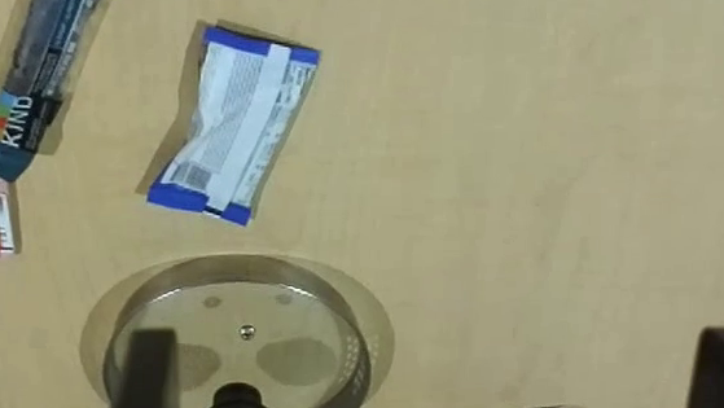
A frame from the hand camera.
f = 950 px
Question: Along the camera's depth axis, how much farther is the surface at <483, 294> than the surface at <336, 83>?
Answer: 12.3 cm

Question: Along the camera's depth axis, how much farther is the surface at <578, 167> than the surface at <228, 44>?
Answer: 9.8 cm

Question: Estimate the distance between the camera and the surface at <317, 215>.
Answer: 67.1 cm

